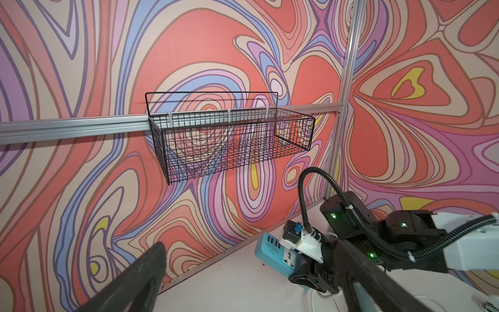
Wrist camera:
1. How far left/right, up/down and in/out from the fingertips is the blue power strip? No need to be exact. Reply in plain English.
The fingertips need to go 80 mm right, 301 mm down and 193 mm forward.
